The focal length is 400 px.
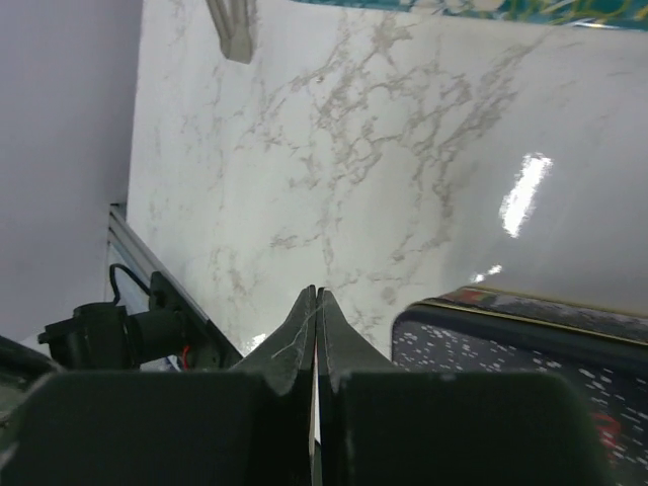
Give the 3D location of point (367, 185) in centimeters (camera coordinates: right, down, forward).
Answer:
(3.3, -4.3, 29.2)

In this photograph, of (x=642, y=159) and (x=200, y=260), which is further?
(x=200, y=260)

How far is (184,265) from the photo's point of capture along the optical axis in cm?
51.6

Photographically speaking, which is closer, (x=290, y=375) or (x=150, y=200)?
(x=290, y=375)

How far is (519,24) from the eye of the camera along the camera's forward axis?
20.9cm

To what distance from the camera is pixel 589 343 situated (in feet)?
0.465

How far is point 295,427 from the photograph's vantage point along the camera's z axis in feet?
0.162

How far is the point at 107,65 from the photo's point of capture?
0.596 m

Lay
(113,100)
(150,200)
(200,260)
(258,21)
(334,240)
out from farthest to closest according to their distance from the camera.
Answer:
(113,100), (150,200), (200,260), (258,21), (334,240)

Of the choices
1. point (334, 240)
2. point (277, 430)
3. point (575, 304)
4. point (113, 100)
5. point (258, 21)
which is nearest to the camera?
point (277, 430)

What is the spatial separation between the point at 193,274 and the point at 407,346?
0.368m

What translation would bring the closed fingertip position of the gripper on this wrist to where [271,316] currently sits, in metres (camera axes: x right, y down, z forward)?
(-0.048, 0.051, 0.243)

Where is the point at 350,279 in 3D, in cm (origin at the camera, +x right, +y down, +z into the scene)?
(2.3, 2.8, 31.3)

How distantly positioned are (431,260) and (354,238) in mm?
67

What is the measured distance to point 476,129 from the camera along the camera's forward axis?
231 mm

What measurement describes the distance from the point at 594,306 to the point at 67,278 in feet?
2.610

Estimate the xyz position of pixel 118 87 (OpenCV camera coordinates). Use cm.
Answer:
(-32.1, -24.7, 62.0)

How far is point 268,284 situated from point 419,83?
0.750 feet

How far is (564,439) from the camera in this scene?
3.0 centimetres

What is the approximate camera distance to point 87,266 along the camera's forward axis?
0.729 meters

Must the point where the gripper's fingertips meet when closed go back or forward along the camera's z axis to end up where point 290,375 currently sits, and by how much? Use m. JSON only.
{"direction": "back", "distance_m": 0.076}

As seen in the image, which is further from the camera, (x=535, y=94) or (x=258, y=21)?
(x=258, y=21)

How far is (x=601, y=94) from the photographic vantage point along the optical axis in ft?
0.613

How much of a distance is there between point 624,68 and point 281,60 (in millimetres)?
254

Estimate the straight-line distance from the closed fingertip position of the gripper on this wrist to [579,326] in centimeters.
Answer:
10.3

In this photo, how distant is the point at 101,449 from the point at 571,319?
0.594 feet

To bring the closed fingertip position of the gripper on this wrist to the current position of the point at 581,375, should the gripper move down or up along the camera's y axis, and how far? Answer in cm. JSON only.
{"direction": "down", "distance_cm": 2.7}
